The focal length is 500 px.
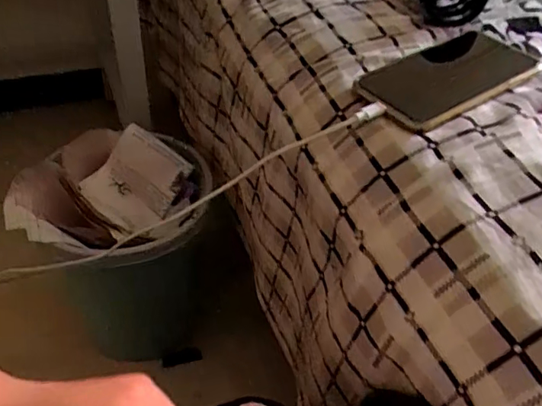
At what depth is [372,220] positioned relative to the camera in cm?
33.6

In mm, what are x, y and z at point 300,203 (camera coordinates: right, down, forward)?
(26, 1, 437)

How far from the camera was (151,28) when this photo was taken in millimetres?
949

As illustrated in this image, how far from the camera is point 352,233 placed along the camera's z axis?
35.2 centimetres

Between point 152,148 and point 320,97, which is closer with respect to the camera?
point 320,97

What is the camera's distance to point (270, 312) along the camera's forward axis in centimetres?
56.2

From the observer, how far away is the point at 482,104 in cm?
37.7

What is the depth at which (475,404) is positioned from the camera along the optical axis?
266 millimetres

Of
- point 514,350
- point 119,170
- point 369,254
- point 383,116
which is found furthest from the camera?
point 119,170

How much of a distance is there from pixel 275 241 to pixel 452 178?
221mm

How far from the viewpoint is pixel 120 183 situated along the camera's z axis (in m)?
0.66

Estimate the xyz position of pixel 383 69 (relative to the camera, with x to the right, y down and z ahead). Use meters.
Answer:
(0.089, -0.106, 0.402)

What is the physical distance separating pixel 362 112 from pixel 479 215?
0.373 feet

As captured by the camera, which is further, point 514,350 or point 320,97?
point 320,97

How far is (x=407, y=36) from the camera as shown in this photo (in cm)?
43.4

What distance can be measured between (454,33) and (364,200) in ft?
0.66

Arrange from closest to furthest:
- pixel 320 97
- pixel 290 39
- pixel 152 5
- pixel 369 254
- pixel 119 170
pixel 369 254 → pixel 320 97 → pixel 290 39 → pixel 119 170 → pixel 152 5

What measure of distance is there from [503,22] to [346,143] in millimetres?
216

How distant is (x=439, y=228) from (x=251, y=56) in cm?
26.0

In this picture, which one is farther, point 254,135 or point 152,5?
point 152,5

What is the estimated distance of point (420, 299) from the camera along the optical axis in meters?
0.30

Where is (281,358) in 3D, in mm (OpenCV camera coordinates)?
(16, 231, 742)
